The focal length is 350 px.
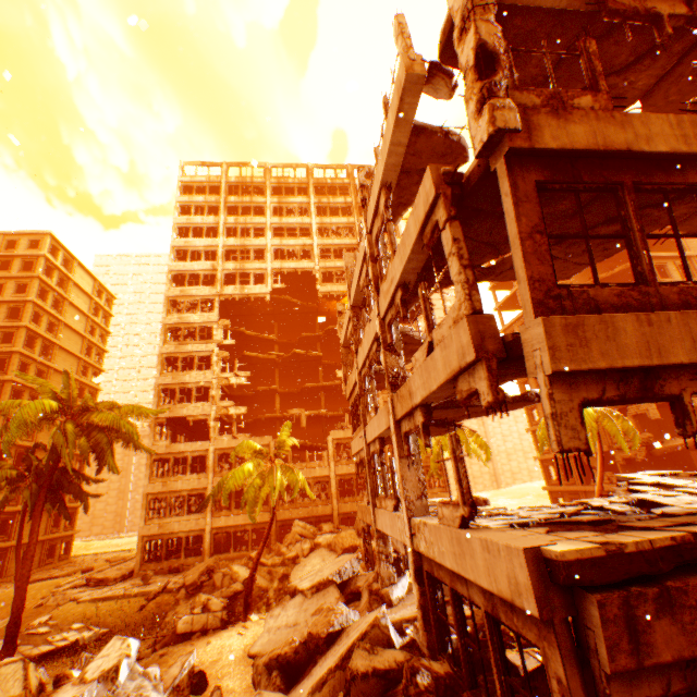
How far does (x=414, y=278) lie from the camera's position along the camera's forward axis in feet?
27.5

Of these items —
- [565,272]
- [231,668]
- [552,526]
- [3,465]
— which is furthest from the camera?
[3,465]

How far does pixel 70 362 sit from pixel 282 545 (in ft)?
127

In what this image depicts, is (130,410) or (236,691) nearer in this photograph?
(236,691)

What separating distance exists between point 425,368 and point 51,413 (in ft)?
61.0

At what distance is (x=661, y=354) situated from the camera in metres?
4.27

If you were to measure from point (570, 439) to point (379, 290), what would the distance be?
7538 mm

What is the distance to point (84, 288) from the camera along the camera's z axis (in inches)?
1855

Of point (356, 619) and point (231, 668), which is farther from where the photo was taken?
point (231, 668)

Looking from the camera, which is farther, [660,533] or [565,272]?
[565,272]

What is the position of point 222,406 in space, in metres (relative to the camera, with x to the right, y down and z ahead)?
(-11.22, 5.20, 31.08)

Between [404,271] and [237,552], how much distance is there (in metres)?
27.7

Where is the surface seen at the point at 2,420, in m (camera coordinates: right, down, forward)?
(-33.42, 7.00, 33.69)

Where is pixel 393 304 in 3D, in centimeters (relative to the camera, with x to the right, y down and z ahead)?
(122, -119, 943)

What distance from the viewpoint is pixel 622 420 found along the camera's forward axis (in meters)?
22.6

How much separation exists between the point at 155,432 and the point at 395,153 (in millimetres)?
29868

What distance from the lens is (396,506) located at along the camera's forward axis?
10.4 metres

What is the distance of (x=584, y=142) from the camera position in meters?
4.82

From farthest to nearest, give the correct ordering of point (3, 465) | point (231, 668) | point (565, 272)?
point (3, 465) > point (231, 668) > point (565, 272)

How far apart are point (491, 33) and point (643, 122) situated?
2.53m

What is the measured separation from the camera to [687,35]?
21.7ft

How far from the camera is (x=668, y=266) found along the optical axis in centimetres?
3103

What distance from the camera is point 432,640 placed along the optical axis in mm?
7562
